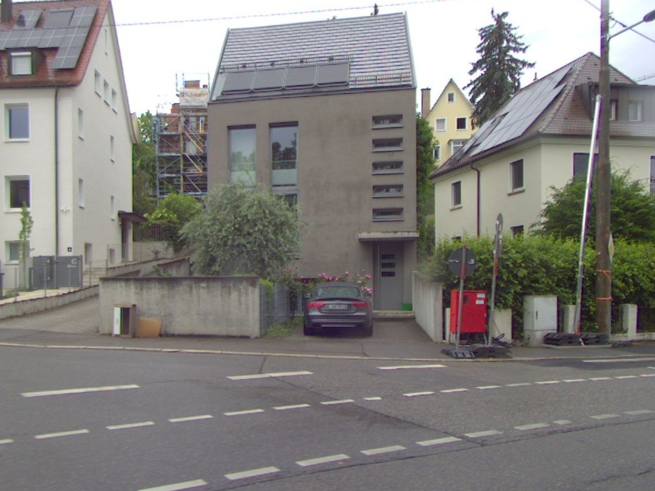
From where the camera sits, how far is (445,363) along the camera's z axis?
35.8ft

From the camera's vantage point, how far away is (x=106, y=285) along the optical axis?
14.8 meters

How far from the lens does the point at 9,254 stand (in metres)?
24.6

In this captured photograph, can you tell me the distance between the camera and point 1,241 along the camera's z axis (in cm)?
2429

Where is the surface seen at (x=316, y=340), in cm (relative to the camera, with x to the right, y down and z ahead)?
(-27, 204, 1317)

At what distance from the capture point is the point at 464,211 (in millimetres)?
34291

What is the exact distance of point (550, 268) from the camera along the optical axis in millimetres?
16583

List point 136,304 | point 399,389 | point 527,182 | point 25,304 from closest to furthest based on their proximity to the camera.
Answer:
point 399,389 → point 136,304 → point 25,304 → point 527,182

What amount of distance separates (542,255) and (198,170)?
4684cm

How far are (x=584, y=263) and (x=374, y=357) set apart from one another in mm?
8387

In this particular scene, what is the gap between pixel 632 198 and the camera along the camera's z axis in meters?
23.1

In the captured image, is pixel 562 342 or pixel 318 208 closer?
pixel 562 342

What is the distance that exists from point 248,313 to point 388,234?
29.8ft

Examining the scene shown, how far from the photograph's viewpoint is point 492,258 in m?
15.6

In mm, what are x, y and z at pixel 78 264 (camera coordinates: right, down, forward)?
(-9797, 702, 22379)

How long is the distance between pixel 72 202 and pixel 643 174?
85.5 ft

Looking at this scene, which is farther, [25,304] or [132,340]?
[25,304]

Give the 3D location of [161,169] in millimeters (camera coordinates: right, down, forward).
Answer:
(-16494, -7286, 57989)

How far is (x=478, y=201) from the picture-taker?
33.2 m

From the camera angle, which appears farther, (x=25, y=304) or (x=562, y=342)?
(x=25, y=304)

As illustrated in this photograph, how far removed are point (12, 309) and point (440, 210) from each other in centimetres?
2601

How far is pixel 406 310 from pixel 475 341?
7.70 metres

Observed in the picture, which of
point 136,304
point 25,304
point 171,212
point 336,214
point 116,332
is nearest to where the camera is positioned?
point 116,332
